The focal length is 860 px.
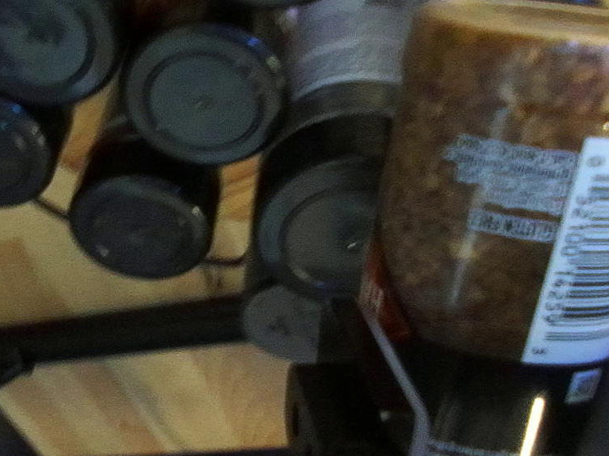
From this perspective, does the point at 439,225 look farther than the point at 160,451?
No

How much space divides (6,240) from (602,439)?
370 mm

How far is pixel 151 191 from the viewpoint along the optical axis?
0.241 meters

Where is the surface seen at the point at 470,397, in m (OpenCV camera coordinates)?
(0.025, 0.027, 0.141)

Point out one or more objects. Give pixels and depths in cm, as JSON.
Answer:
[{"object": "brown-filled spice jar", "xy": [534, 182], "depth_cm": 12.8}]

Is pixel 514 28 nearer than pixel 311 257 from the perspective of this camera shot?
Yes

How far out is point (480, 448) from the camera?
143 mm

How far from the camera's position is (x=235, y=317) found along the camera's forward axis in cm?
46.4

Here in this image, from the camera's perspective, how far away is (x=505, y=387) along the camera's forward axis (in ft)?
0.458

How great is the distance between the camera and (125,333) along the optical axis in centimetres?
47.9

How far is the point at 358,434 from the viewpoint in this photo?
0.404 feet

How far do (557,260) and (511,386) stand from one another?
0.021 metres

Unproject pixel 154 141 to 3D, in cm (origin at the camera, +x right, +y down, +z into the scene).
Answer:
(-4.0, -2.3, 22.5)

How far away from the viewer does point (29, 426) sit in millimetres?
585

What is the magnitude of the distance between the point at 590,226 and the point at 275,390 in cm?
41.8

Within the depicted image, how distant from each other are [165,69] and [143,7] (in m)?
0.019

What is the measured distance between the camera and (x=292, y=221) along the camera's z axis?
223mm

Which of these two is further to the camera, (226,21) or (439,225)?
(226,21)
